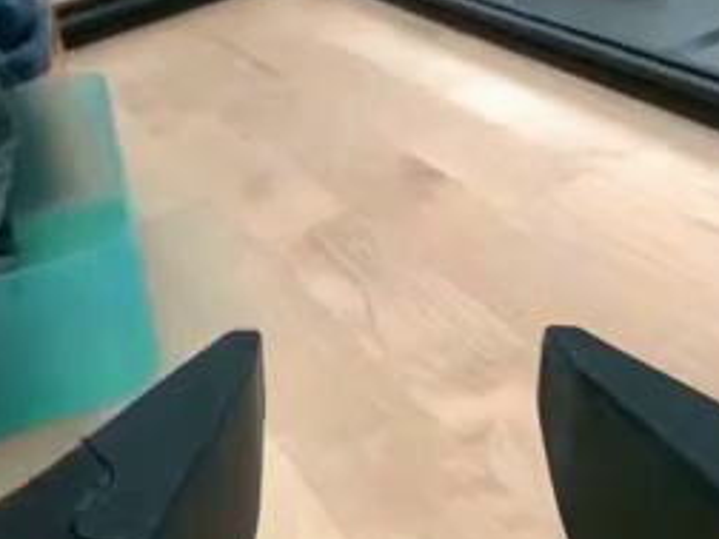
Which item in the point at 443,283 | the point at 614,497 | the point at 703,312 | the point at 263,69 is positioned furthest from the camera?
the point at 263,69

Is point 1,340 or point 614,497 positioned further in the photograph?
point 1,340

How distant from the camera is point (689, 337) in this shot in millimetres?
322

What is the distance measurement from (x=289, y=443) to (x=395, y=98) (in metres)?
0.269

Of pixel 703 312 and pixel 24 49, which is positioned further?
pixel 24 49

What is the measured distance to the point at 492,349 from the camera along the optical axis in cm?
33.3

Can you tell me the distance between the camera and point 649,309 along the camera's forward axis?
0.338m

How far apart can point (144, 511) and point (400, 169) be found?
39.7 cm

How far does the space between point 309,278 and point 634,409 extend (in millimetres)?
310

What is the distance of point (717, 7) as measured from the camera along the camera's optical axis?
9.346 ft

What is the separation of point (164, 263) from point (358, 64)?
0.732ft

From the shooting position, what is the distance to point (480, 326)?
34.5cm

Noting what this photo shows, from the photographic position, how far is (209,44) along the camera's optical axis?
0.664 metres

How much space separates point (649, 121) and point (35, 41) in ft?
1.062

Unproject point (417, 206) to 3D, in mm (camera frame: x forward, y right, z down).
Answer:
(423, 26, -29)

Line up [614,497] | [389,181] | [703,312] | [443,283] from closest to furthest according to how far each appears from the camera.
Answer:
[614,497] < [703,312] < [443,283] < [389,181]

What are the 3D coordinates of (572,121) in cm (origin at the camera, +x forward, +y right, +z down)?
(46.5, 10.6, -7.6)

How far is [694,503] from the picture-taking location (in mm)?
72

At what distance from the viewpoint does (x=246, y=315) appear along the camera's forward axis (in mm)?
373

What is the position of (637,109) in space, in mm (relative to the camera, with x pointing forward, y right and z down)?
(464, 139, -81)

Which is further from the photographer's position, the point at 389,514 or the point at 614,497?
the point at 389,514

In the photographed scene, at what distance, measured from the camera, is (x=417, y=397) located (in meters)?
0.319

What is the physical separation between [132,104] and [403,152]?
21.5 cm
